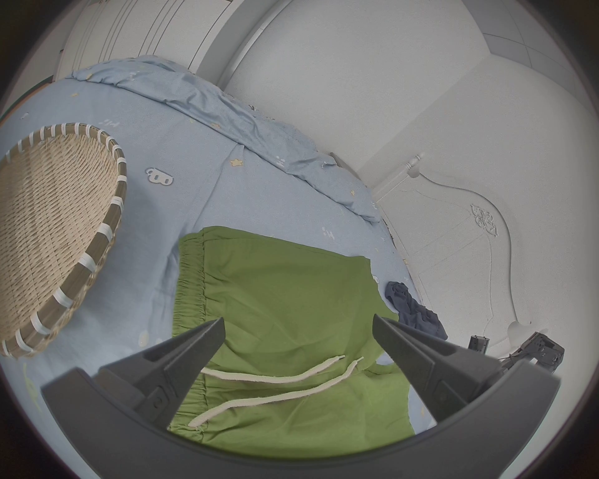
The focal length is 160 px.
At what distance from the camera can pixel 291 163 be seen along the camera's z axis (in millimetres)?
510

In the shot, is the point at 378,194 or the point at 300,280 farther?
the point at 378,194

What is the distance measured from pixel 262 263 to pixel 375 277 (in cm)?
41.9

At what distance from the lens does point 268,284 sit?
211mm

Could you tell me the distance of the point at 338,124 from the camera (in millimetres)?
1279

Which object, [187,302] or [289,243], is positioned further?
[289,243]

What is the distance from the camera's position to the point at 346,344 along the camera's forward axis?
0.226 m

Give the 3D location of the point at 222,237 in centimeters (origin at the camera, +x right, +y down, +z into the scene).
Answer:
(-10.1, -0.4, 20.0)

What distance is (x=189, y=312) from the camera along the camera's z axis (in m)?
0.124

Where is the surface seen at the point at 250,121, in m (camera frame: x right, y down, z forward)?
(-0.157, -0.385, 0.438)

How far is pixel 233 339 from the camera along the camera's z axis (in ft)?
0.441

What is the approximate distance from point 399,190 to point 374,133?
0.728 meters

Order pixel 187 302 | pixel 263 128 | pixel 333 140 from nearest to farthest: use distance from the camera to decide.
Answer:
pixel 187 302 < pixel 263 128 < pixel 333 140

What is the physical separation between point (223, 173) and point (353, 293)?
36.6 cm

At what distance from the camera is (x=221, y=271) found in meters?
0.178

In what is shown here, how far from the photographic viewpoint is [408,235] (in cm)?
95.1

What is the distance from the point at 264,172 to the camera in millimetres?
417

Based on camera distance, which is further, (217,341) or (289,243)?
(289,243)

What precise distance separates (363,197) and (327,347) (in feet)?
2.424

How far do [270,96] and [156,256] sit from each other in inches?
58.90

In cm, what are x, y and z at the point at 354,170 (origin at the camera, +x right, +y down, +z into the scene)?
(60.8, -78.3, 166.8)

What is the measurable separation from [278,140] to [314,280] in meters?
0.470

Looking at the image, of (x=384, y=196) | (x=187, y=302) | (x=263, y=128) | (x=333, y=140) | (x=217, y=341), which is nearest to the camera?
(x=217, y=341)
